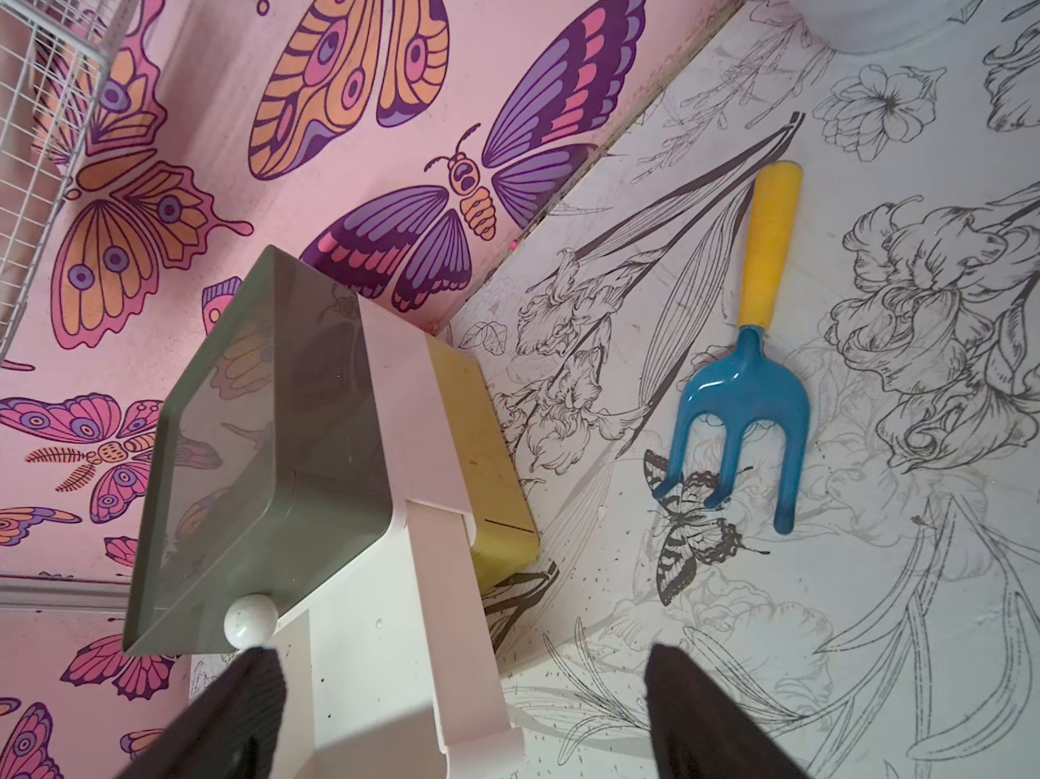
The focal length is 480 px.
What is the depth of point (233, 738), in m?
0.08
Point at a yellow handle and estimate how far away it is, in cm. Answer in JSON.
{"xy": [781, 176], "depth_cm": 29.5}
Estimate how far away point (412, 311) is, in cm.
55.0
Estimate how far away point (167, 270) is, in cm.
44.8
